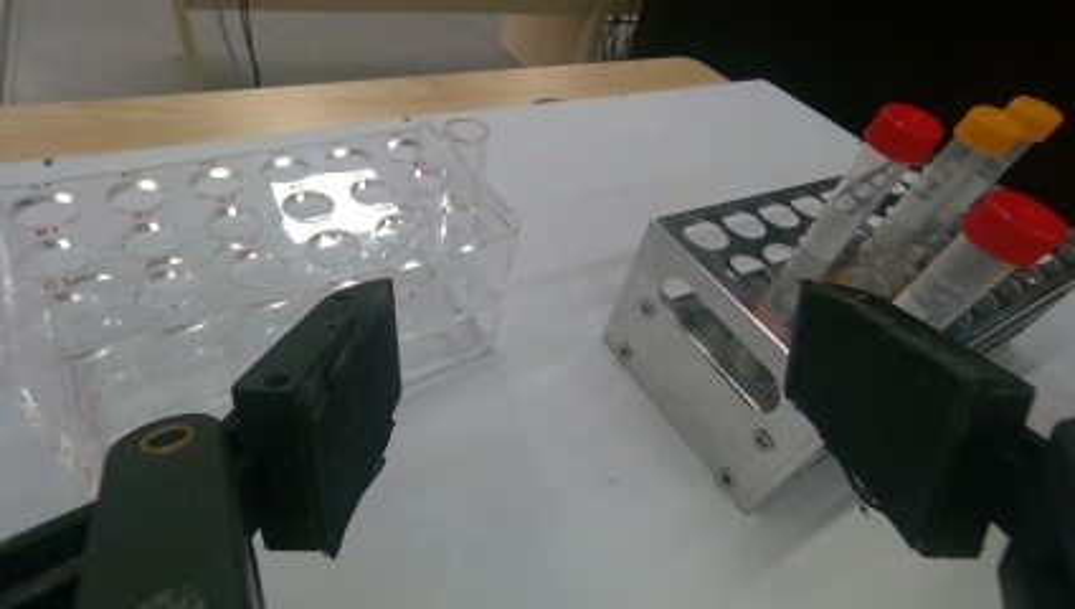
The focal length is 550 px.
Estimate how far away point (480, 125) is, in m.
0.182
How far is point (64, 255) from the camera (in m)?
0.160
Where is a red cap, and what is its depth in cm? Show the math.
Pixel: (906, 133)
Opposite edges: (878, 115), (931, 150)
Apparent size = √((931 − 878)² + (150 − 115)²) = 64 px
Real size ≈ 2.1 cm
Depth = focal length × real size ÷ apparent size = 550 × 2.1 ÷ 64 = 18.0 cm
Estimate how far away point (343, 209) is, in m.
0.196
